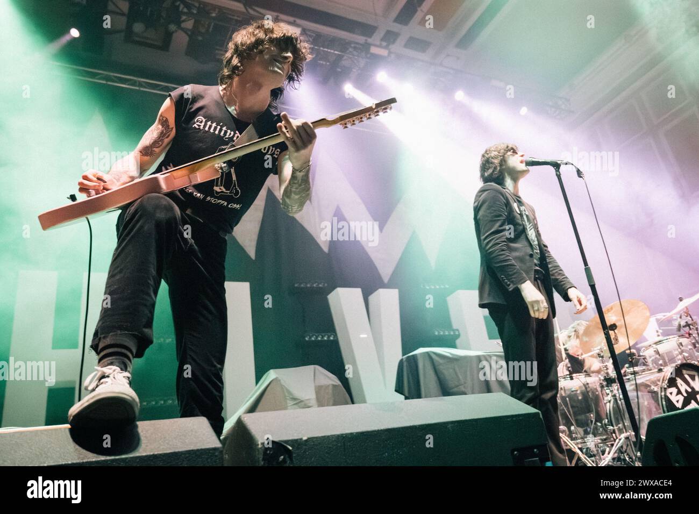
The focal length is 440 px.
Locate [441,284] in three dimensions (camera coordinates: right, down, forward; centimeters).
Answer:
(123, 37, 592)

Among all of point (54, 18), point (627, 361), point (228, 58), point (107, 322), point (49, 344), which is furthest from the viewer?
point (627, 361)

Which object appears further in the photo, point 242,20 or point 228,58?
point 242,20

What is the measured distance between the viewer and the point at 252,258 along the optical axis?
4961 millimetres

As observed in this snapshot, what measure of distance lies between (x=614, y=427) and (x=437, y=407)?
340 cm

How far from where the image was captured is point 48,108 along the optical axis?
4559mm

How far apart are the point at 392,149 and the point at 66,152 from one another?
13.1 feet

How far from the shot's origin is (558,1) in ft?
20.1

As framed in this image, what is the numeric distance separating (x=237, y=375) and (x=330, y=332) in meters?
1.15

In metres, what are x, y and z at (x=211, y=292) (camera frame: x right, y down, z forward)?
(-0.57, 0.15, 1.80)

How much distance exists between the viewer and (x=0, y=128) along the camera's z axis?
4270mm

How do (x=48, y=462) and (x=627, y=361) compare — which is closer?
(x=48, y=462)

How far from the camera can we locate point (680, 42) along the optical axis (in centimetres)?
616

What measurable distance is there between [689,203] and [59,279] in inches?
309

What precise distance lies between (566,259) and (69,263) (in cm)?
682

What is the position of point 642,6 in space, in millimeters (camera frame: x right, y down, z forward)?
(4131, -3532, 6199)

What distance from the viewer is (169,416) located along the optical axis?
4078 mm

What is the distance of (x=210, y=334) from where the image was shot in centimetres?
176

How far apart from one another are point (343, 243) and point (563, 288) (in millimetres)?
3142

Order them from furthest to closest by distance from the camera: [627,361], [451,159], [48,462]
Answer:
[451,159]
[627,361]
[48,462]

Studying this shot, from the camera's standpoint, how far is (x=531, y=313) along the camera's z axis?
7.47 ft

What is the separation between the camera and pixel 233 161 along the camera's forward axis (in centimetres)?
195

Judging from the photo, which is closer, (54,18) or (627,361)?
(54,18)
